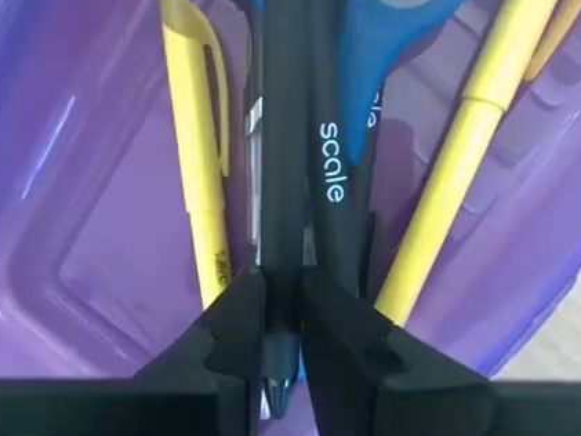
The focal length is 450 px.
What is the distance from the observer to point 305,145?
0.10 metres

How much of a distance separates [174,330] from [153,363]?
0.266 ft

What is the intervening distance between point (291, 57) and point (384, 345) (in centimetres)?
5.9

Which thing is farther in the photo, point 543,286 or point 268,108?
point 543,286

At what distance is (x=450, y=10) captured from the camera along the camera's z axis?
3.97 inches

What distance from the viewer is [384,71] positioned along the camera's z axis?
0.10m

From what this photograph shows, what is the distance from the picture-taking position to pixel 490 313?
0.424ft

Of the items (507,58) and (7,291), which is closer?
(507,58)

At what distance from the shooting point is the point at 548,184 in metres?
0.12

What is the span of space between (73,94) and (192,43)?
0.146 feet

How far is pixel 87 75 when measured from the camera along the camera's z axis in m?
0.13

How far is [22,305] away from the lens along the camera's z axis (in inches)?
5.53

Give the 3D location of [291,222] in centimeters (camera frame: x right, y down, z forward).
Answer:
(0.0, 0.1, 9.6)

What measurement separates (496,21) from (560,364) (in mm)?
91

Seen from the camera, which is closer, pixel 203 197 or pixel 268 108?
pixel 268 108

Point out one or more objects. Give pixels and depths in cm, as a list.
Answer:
- slim dark pen (279,133): 9.4 cm
- translucent purple box (11,215): 13.7 cm

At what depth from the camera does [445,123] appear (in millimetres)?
123

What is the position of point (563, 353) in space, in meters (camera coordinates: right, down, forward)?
(0.073, 0.036, 0.129)
